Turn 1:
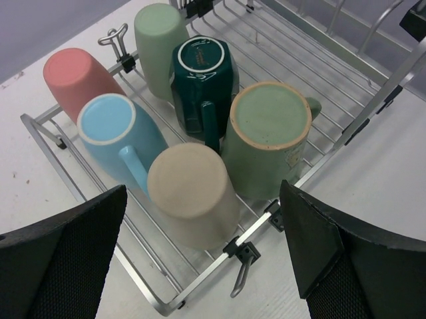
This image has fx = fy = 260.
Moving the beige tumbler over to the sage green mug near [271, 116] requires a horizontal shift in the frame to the right.
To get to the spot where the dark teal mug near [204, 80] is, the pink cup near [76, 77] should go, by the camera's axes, 13.3 cm to the right, 0.7 cm down and 1.2 cm back.
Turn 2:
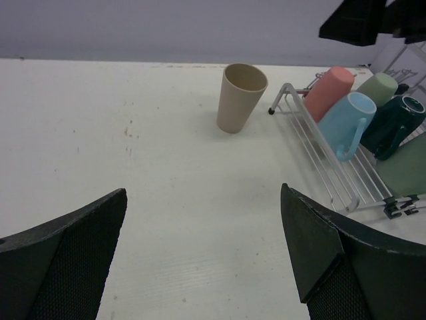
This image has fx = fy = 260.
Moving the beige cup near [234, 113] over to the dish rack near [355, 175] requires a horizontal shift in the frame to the right.
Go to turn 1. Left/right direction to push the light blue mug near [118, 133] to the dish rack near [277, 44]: right.
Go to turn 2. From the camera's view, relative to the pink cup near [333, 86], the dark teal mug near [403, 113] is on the right.
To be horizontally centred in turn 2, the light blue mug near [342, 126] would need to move left.
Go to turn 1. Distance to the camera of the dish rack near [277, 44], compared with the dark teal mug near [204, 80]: farther.
